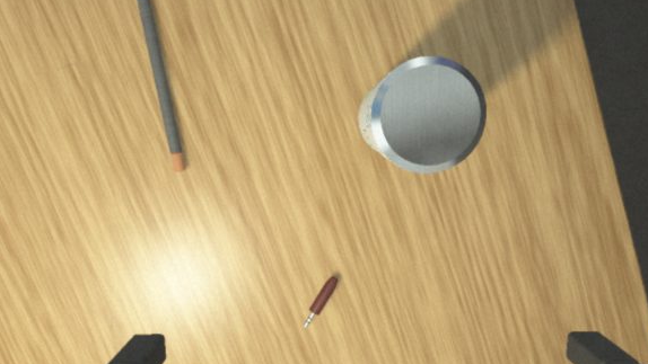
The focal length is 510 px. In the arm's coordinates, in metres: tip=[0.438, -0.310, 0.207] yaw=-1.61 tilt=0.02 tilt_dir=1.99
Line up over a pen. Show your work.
Pen: pixel (159, 74)
Spot straight below the gripper: (345, 201)
Error right in the picture ≈ -0.129 m
Error up in the picture ≈ 0.091 m
Picture right, in the arm's axes = (cos(yaw), sin(yaw)) = (cos(-1.61), sin(-1.61)) = (-0.039, -0.999)
Picture up, in the arm's axes = (-sin(yaw), cos(yaw)) = (0.999, -0.039)
Move = error right × picture right + error up × picture up = -0.129 × (-0.039, -0.999) + 0.091 × (0.999, -0.039) = (0.096, 0.125) m
Target = tip + move = (0.438, -0.310) + (0.096, 0.125) = (0.534, -0.185) m
Length of the move = √(0.096² + 0.125²) = 0.158 m
Lined up already (within 0.02 m)? 0.158 ≥ 0.02, so no
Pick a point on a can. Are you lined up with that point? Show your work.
Can: pixel (425, 115)
Spot straight below the gripper: (345, 201)
Error right in the picture ≈ 0.033 m
Error up in the picture ≈ 0.060 m
Picture right, in the arm's axes = (cos(yaw), sin(yaw)) = (cos(-1.61), sin(-1.61)) = (-0.039, -0.999)
Picture up, in the arm's axes = (-sin(yaw), cos(yaw)) = (0.999, -0.039)
Move = error right × picture right + error up × picture up = 0.033 × (-0.039, -0.999) + 0.060 × (0.999, -0.039) = (0.059, -0.035) m
Target = tip + move = (0.438, -0.310) + (0.059, -0.035) = (0.497, -0.345) m
Length of the move = √(0.059² + (-0.035)²) = 0.069 m
Lined up (within 0.02 m)? 0.069 ≥ 0.02, so no
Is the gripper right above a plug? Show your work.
Plug: pixel (322, 299)
Spot straight below the gripper: (345, 201)
Error right in the picture ≈ -0.017 m
Error up in the picture ≈ -0.072 m
Picture right, in the arm's axes = (cos(yaw), sin(yaw)) = (cos(-1.61), sin(-1.61)) = (-0.039, -0.999)
Picture up, in the arm's axes = (-sin(yaw), cos(yaw)) = (0.999, -0.039)
Move = error right × picture right + error up × picture up = -0.017 × (-0.039, -0.999) + (-0.072) × (0.999, -0.039) = (-0.071, 0.020) m
Target = tip + move = (0.438, -0.310) + (-0.071, 0.020) = (0.367, -0.290) m
Length of the move = √((-0.071)² + 0.020²) = 0.074 m
Lined up (within 0.02 m)? 0.074 ≥ 0.02, so no
